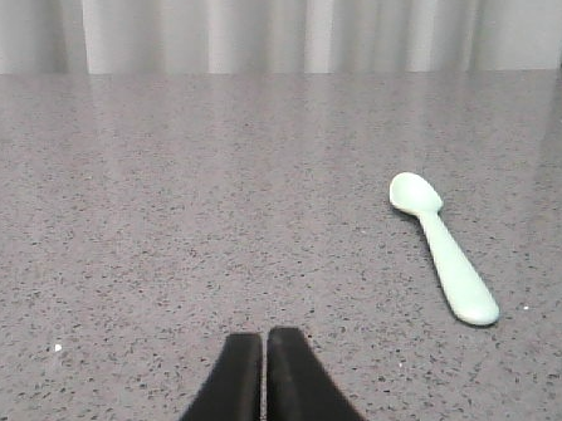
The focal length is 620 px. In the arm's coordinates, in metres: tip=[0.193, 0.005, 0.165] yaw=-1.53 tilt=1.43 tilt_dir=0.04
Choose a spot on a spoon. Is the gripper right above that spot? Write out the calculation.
Spoon: pixel (413, 194)
Going straight down, the gripper lands: below the image
Offset right in the image ≈ 0.106 m
Offset up in the image ≈ 0.271 m
Image right, in the arm's axes = (cos(yaw), sin(yaw)) = (cos(-1.53), sin(-1.53)) = (0.041, -0.999)
Image up, in the arm's axes = (-sin(yaw), cos(yaw)) = (0.999, 0.041)
Move = offset right × image right + offset up × image up = 0.106 × (0.041, -0.999) + 0.271 × (0.999, 0.041) = (0.275, -0.095) m
New position = tip + move = (0.193, 0.005) + (0.275, -0.095) = (0.468, -0.090) m
Distance to move = √(0.275² + (-0.095)²) = 0.291 m
Lined up (within 0.02 m)? 0.291 ≥ 0.02, so no
